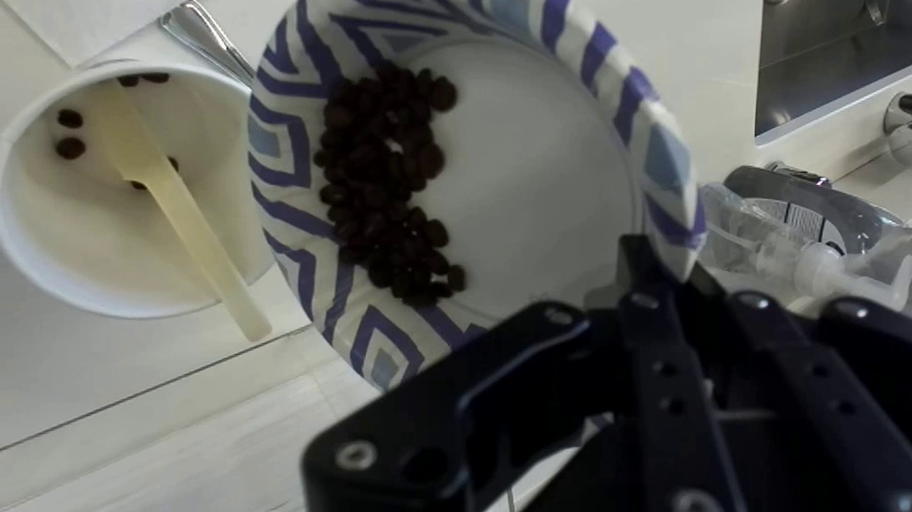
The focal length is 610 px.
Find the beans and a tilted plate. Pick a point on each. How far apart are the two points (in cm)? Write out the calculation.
Beans: pixel (375, 183), depth ≈ 20.2 cm
Tilted plate: pixel (527, 160), depth ≈ 18.9 cm
Gap across the image ≈ 5.1 cm
Depth gap = 20.2 - 18.9 = 1.3 cm
Straight-line distance = √(gap across the image² + depth gap²) = √(5.1² + 1.3²) = 5.3 cm
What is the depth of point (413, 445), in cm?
8.7
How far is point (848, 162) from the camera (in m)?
0.714
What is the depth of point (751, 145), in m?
0.588
